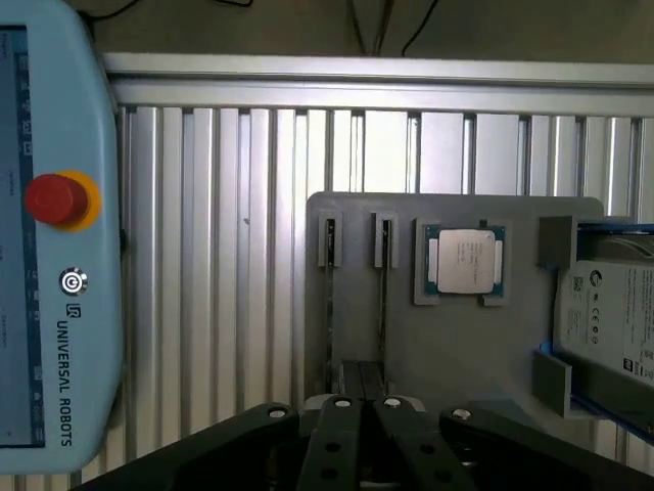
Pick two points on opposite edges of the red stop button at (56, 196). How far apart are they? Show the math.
Physical size: about 2.8 cm
Edges: (56, 174), (56, 224)
Apparent size = 224 - 174 = 50 px
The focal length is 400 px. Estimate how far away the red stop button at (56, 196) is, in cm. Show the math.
Depth = focal length * physical size / apparent size = 400 * 2.8 / 50 = 22.4 cm
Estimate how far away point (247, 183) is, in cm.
28.7
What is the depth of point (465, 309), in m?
0.28
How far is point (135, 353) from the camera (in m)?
0.29
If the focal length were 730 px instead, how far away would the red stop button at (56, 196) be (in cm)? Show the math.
Depth = focal length * physical size / apparent size = 730 * 2.8 / 50 = 40.9 cm
